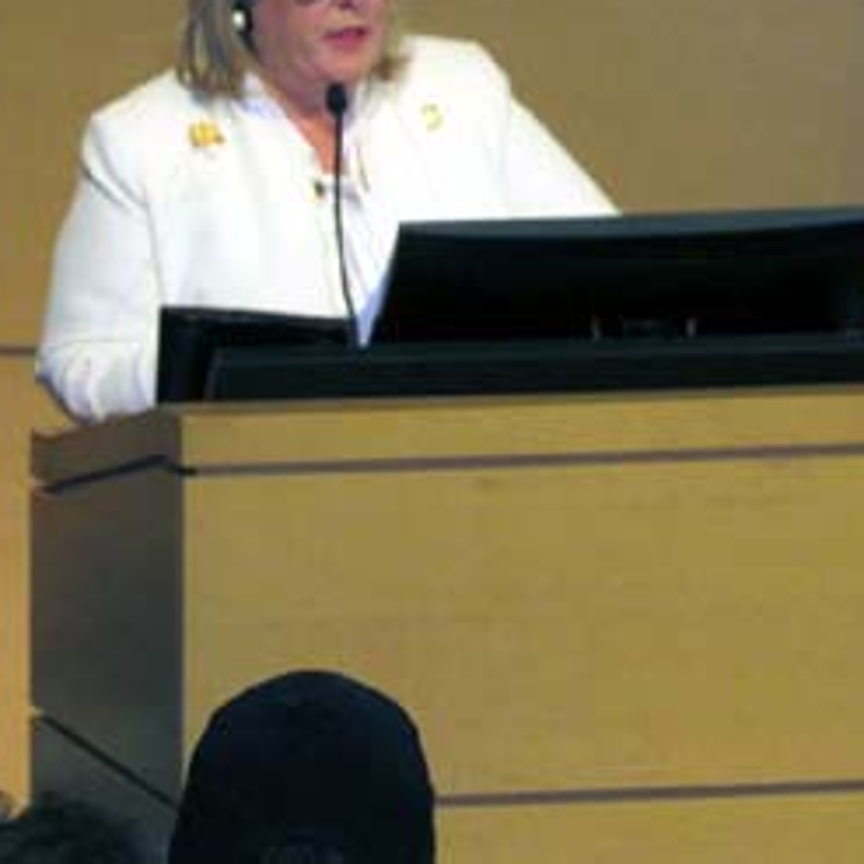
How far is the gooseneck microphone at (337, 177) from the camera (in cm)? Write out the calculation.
Edge pixels: (338, 83), (349, 330)
Real size across the view ≈ 27.2 cm
Size in the image = √((349 - 338)² + (330 - 83)²) = 247 px
Focal length ≈ 6130 px
Distance = focal length × real size / size in the image = 6130 × 27.2 / 247 = 675.0 cm
